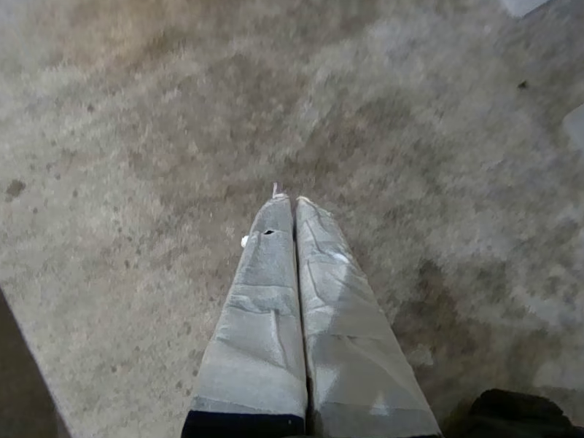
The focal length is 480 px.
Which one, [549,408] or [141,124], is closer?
[549,408]

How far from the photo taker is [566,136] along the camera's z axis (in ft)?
2.228

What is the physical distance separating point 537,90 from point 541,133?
0.060m

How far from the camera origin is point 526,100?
2.222ft

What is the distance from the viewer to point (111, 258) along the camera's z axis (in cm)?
57.6

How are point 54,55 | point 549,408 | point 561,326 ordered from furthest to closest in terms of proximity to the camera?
1. point 561,326
2. point 54,55
3. point 549,408

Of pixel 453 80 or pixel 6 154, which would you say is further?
pixel 453 80

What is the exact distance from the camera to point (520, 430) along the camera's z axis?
0.392 meters

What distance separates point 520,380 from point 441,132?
0.340 metres

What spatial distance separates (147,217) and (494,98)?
1.607 feet

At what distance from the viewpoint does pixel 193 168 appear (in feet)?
1.981

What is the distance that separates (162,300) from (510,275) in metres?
0.454

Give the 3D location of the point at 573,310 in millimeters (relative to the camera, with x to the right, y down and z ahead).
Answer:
(368, 121, 653)

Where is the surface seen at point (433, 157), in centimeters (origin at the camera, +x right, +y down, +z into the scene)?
(18.4, -8.1, 65.0)

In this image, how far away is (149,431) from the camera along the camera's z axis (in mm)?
558

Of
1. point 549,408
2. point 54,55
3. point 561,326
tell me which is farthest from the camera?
point 561,326

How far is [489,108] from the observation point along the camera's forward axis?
0.668 meters

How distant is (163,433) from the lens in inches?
22.06

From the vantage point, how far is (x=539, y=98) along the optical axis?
680 mm

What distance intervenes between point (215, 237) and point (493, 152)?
0.387m

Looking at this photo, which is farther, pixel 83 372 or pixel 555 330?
pixel 555 330

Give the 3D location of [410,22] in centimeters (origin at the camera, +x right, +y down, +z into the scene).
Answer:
(15.8, -26.6, 66.9)

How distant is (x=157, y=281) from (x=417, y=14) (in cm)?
50.0
